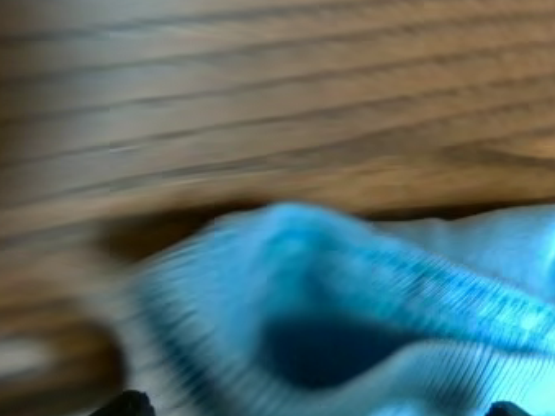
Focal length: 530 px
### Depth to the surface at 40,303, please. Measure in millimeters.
91 mm

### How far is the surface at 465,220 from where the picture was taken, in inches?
5.2 in

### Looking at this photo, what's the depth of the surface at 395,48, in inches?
4.3 in

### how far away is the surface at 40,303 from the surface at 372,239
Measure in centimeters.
6.3 cm

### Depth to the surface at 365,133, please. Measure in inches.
4.4 in

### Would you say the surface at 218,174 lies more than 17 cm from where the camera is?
No

